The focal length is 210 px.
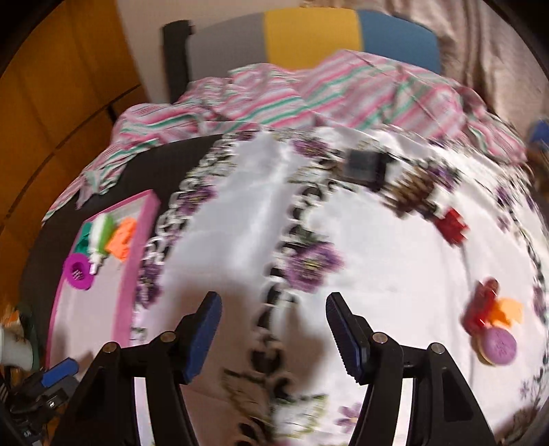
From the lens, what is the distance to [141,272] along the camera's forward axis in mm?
226

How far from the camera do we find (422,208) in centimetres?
22.7

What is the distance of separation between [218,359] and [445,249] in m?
0.28

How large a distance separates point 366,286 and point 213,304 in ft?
0.47

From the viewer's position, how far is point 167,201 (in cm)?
29.6

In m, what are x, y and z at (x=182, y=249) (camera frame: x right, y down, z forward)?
(-0.108, 0.012, 0.235)

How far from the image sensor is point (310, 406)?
4.93 inches

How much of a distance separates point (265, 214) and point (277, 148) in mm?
142

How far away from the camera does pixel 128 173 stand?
40.1cm

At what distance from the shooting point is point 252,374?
0.15 metres

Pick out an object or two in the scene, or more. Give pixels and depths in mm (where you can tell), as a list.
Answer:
- pine cone [411,191]: 199 mm
- white cup [13,349]
- dark cylinder [365,166]: 231 mm
- red block [451,225]: 188 mm
- floral cloth [377,268]: 191 mm

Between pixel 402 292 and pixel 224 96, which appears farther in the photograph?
pixel 224 96

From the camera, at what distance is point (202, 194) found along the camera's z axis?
0.932 ft

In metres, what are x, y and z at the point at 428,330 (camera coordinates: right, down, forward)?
(0.145, 0.085, 0.144)

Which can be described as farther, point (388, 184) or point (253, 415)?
point (388, 184)

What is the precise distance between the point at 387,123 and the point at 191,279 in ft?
1.84

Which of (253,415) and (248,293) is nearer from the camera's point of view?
(253,415)

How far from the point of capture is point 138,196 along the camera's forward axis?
28.1cm
